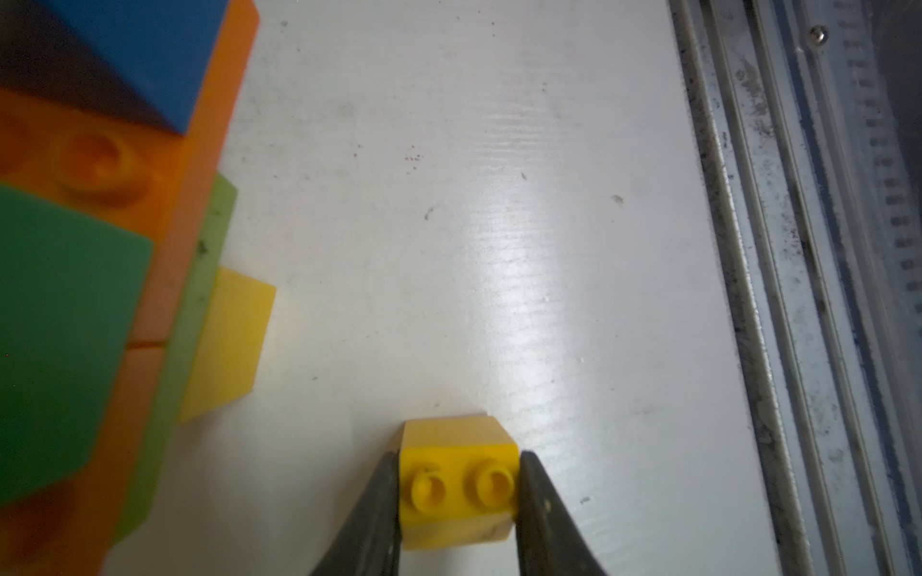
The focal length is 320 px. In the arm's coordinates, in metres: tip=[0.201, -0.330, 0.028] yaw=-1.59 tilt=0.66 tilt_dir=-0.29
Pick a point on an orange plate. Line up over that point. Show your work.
Orange plate: at (126, 173)
Where the gripper would land: (460, 468)
Gap right in the image ~ -0.060 m
Gap up in the image ~ 0.058 m
Image right, in the arm's axes = (cos(yaw), sin(yaw)) = (cos(-1.59), sin(-1.59)) = (-0.019, -1.000)
Image up, in the arm's axes = (-sin(yaw), cos(yaw)) = (1.000, -0.019)
Move = gap right * image right + gap up * image up = -0.060 * (-0.019, -1.000) + 0.058 * (1.000, -0.019) = (0.059, 0.059) m
Goal = tip + move = (0.201, -0.330) + (0.059, 0.059) = (0.260, -0.271) m
Length of the move = sqrt(0.059**2 + 0.059**2) = 0.083 m
Lined up before the move (within 0.02 m)? 0.083 >= 0.02, so no
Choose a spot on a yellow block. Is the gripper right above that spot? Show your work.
Yellow block: at (459, 454)
Where the gripper would land: (460, 468)
Gap right in the image ~ -0.003 m
Gap up in the image ~ 0.007 m
Image right, in the arm's axes = (cos(yaw), sin(yaw)) = (cos(-1.59), sin(-1.59)) = (-0.019, -1.000)
Image up, in the arm's axes = (-sin(yaw), cos(yaw)) = (1.000, -0.019)
Move = gap right * image right + gap up * image up = -0.003 * (-0.019, -1.000) + 0.007 * (1.000, -0.019) = (0.007, 0.003) m
Goal = tip + move = (0.201, -0.330) + (0.007, 0.003) = (0.208, -0.327) m
Length of the move = sqrt(0.007**2 + 0.003**2) = 0.008 m
Lined up (within 0.02 m)? 0.008 < 0.02, so yes
